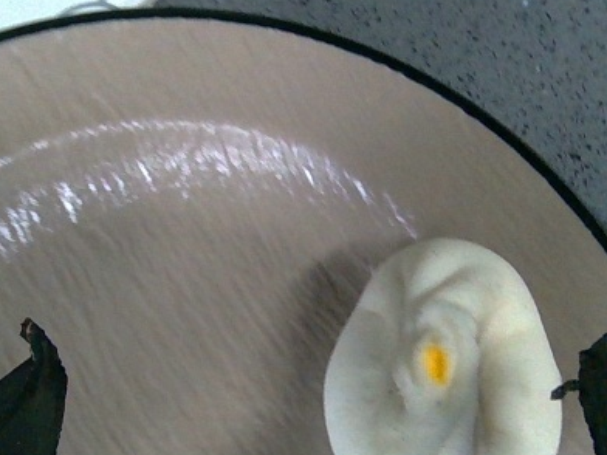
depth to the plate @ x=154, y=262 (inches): 6.2
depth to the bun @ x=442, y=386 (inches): 4.9
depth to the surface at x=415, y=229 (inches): 6.4
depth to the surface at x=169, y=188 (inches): 6.5
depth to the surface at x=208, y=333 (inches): 6.0
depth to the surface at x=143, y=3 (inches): 9.0
